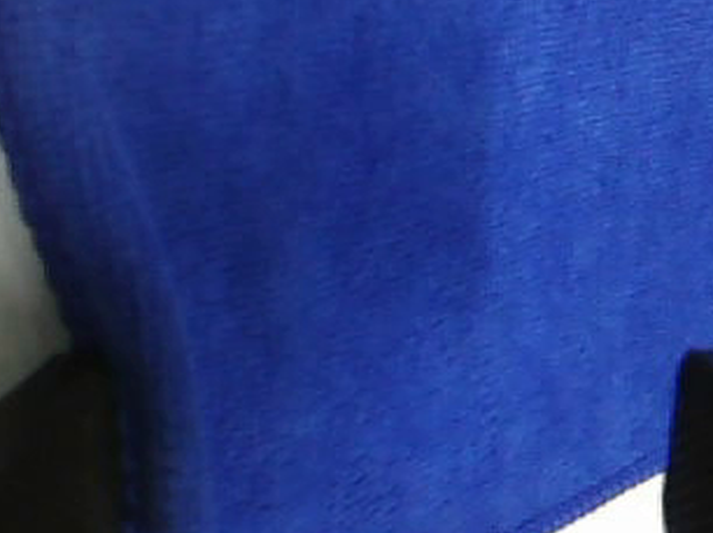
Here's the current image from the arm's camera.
Q: Checking: how far is point column 92, row 333 from my camera right now in m? A rough figure will do. Tell me briefly.
A: The distance from the camera to point column 92, row 333 is 0.12 m.
Q: Checking: how far is point column 82, row 441 from my camera right now in m? A rough figure will do. Tell me briefly.
A: The distance from the camera to point column 82, row 441 is 0.11 m.
Q: Checking: how far is point column 99, row 26 from my camera right now in m? A rough figure will do. Tell me briefly.
A: The distance from the camera to point column 99, row 26 is 0.11 m.
